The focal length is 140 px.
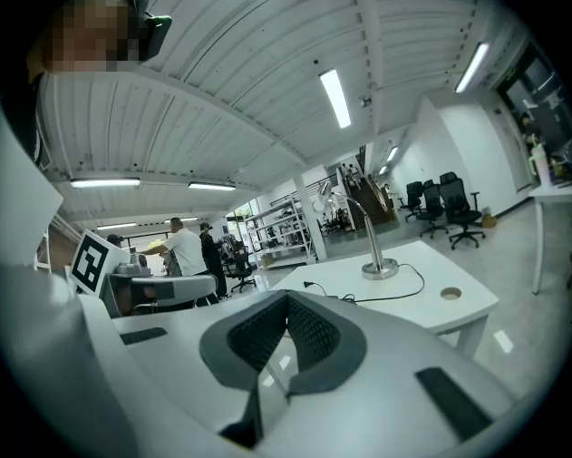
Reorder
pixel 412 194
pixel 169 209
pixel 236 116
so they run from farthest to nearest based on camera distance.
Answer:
pixel 169 209 → pixel 412 194 → pixel 236 116

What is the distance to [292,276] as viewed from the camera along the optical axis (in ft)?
2.783

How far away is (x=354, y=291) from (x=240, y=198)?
214.61 inches

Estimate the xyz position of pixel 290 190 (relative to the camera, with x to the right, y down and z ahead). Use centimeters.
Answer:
(18.3, -157.9, 543.0)

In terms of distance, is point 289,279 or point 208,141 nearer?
point 289,279

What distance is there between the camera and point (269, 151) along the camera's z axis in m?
2.930

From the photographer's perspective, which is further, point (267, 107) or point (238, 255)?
point (238, 255)

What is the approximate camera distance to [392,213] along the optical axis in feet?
14.049

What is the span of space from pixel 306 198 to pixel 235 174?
211.7 cm

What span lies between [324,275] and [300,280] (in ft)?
0.433

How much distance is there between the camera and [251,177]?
3.939 meters

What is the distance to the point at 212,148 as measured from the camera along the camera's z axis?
7.282ft

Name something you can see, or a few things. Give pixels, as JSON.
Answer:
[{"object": "lamp", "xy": [368, 235]}]

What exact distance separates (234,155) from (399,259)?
322.5 cm

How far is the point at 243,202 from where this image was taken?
5.193m

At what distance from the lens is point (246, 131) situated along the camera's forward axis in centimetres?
210.4

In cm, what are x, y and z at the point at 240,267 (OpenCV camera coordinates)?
(-110.3, 93.1, 320.6)

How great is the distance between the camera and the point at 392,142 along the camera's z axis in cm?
333.7
